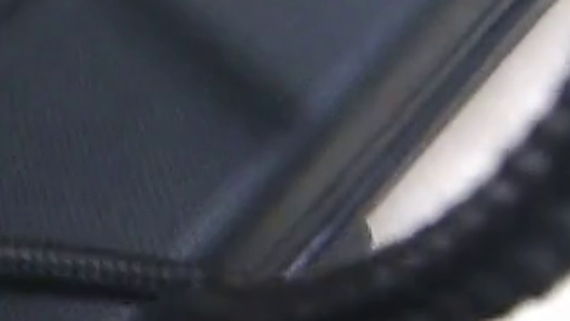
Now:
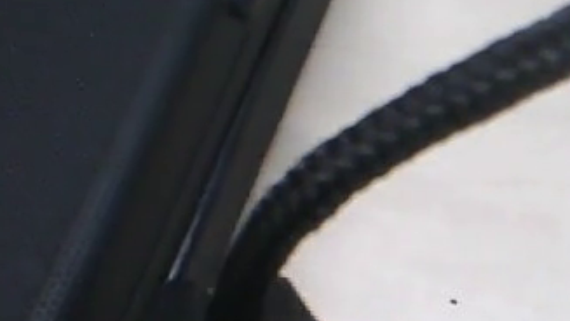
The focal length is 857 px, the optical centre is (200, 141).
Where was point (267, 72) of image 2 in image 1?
[516, 15]
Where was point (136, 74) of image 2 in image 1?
out of view
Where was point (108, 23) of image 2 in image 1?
out of view
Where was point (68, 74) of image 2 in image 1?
out of view
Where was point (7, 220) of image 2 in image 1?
[220, 80]
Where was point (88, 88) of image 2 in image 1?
out of view
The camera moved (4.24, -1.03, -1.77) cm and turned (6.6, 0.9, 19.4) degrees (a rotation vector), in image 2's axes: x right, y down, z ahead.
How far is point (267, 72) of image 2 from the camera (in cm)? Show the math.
In image 1: (516, 15)
Lens distortion: small
Without the rotation = (516, 15) rotated by (-6.6, -0.9, -19.4) degrees = (454, 20)
Parallax in x = 454 - 267 = 187 px
Pixels from centre = 454 - 200 = 254 px
Depth = (focal length * move right - pixels from centre * move ahead) / parallax = (857 * 4.24 - 254 * (-1.77)) / 187 = (3633.68 - (-449.58)) / 187 = 4083.26 / 187 = 21.8 cm
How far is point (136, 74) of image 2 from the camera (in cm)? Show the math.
In image 1: out of view, so can't triangulate
Depth ~ 19.5 cm
